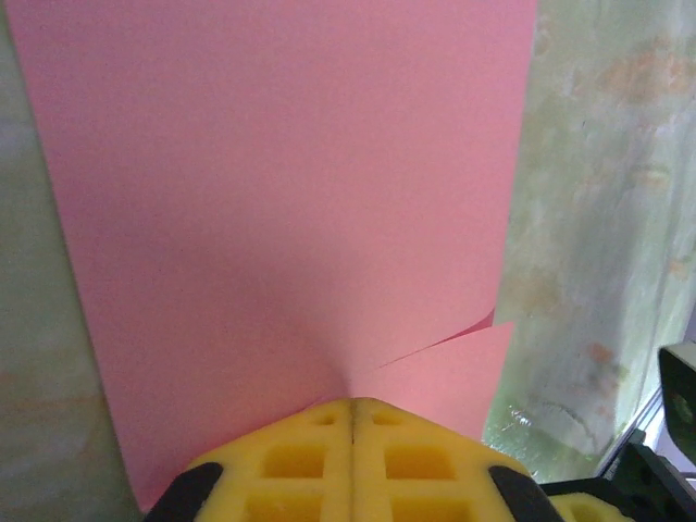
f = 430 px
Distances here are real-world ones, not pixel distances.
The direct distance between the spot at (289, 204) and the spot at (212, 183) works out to 1.4 cm.
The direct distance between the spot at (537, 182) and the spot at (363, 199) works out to 7.6 cm.
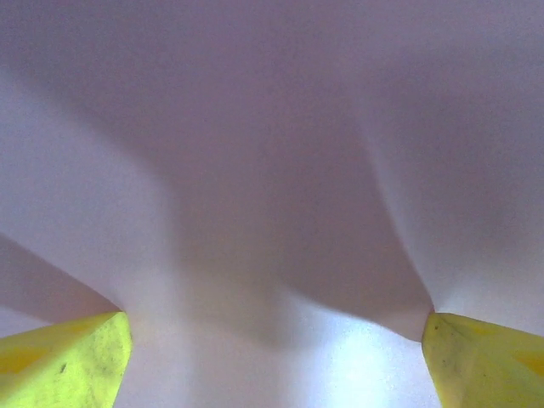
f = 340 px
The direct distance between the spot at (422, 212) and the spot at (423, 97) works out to 2.6 cm.
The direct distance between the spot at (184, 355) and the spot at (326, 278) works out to 4.8 cm.
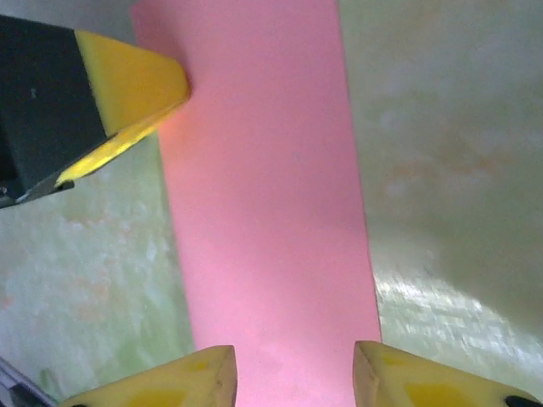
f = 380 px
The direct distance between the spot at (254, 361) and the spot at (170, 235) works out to 7.3 cm.
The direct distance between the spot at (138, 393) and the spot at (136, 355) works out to 19.6 cm.
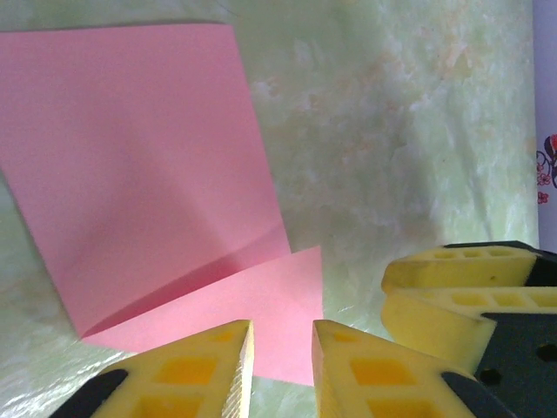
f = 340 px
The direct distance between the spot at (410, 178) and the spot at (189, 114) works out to 18.9 cm.
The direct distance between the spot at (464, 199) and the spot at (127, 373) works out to 35.4 cm.
